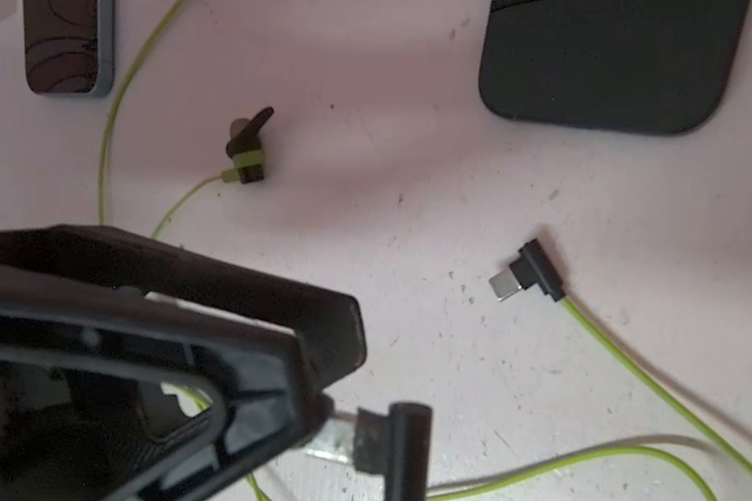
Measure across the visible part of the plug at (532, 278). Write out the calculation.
Real size ≈ 2.1 cm
Endpoints: (501, 299), (554, 264)
Size in pixels = √((554 - 501)² + (299 - 264)²) = 64 px
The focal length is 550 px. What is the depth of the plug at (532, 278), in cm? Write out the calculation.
Depth = focal length · real size / size in pixels = 550 · 2.1 / 64 = 18.0 cm
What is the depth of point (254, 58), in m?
0.236
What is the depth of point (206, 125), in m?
0.254
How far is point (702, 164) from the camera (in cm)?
15.8
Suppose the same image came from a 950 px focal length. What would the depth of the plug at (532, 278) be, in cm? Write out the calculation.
Depth = focal length · real size / size in pixels = 950 · 2.1 / 64 = 31.2 cm
